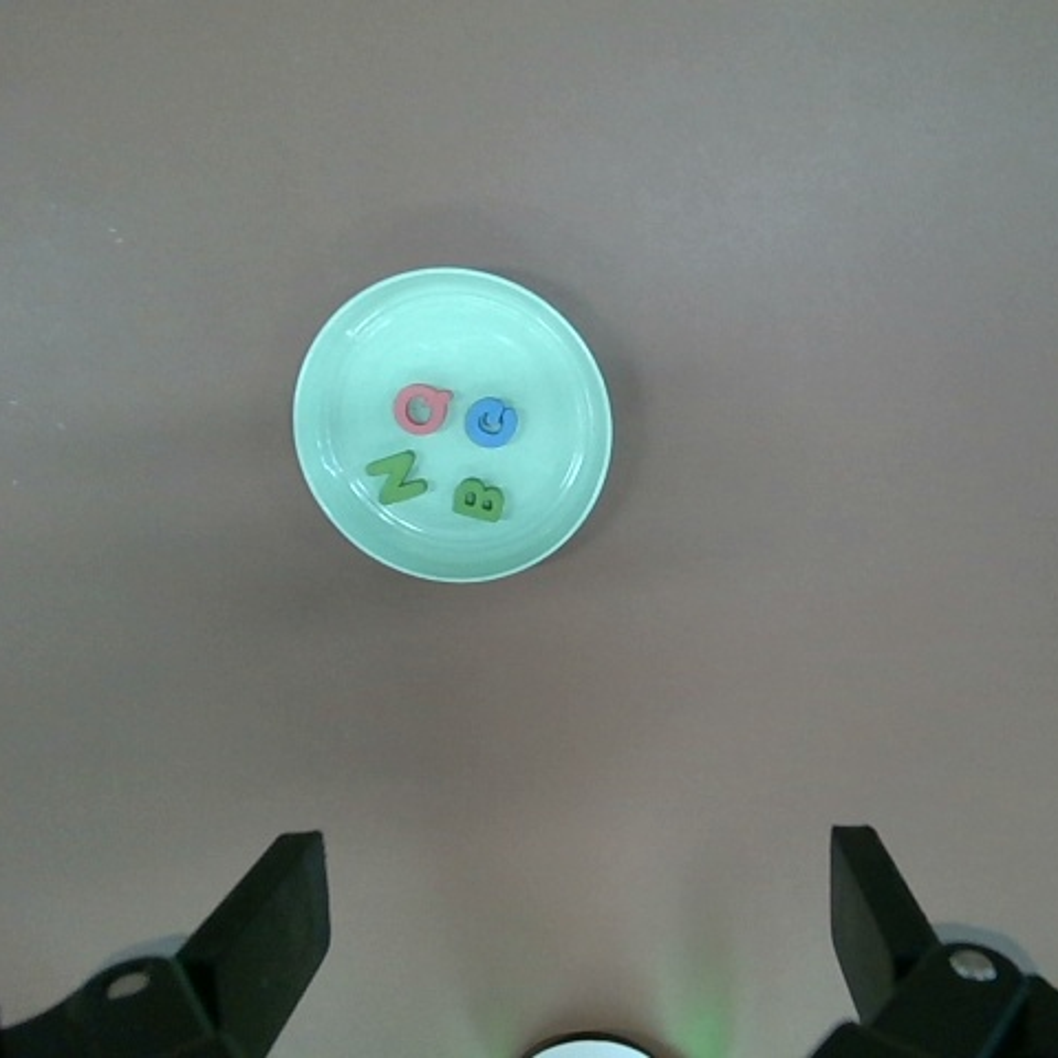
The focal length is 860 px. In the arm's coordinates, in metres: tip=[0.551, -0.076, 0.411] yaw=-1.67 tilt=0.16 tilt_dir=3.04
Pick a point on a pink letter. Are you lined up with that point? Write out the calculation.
Pink letter: at (426, 408)
Where the gripper would land: (610, 460)
Offset right in the image: about -0.119 m
Offset up in the image: about 0.031 m
Image right, in the arm's axes = (cos(yaw), sin(yaw)) = (cos(-1.67), sin(-1.67)) = (-0.099, -0.995)
Image up, in the arm's axes = (-sin(yaw), cos(yaw)) = (0.995, -0.099)
Move = offset right * image right + offset up * image up = -0.119 * (-0.099, -0.995) + 0.031 * (0.995, -0.099) = (0.043, 0.115) m
Target = tip + move = (0.551, -0.076) + (0.043, 0.115) = (0.594, 0.039) m
Length of the move = sqrt(0.043^2 + 0.115^2) = 0.123 m
Lined up (within 0.02 m)? 0.123 >= 0.02, so no
